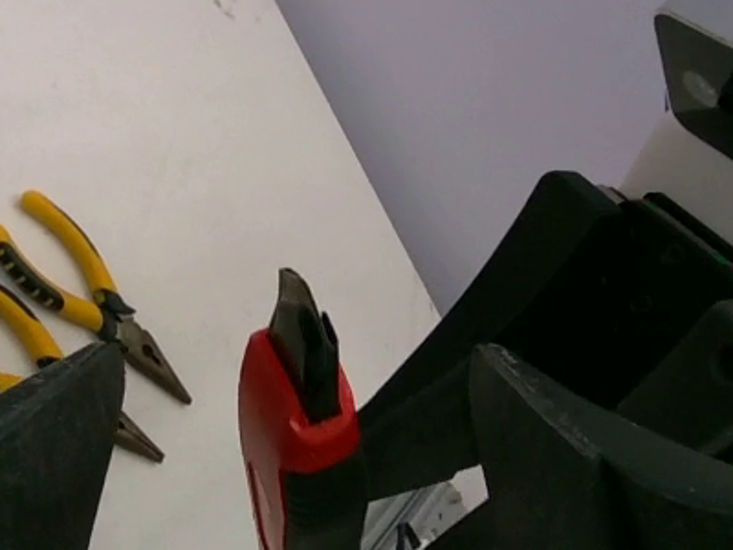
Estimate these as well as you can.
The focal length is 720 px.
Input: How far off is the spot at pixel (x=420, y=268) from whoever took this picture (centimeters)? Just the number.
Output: 81.0
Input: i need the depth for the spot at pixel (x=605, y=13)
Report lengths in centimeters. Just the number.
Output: 67.0
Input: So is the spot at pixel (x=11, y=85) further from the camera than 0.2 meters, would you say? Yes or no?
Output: yes
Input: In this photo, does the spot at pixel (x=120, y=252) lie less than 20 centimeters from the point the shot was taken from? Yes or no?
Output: no
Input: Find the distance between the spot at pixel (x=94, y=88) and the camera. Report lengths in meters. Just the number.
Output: 0.502
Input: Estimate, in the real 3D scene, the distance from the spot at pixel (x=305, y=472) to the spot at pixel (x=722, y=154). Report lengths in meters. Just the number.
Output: 0.123
